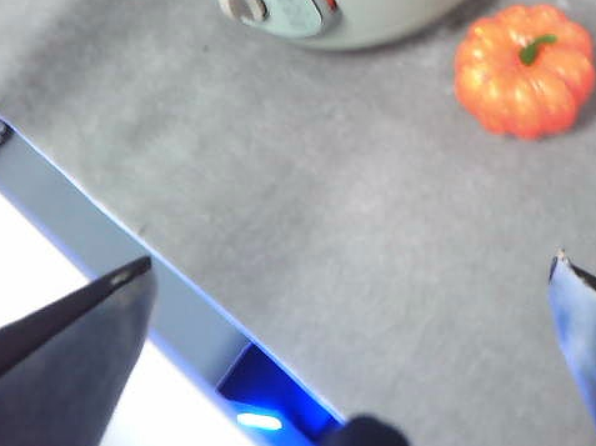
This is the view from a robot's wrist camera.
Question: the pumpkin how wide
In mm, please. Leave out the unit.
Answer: 80

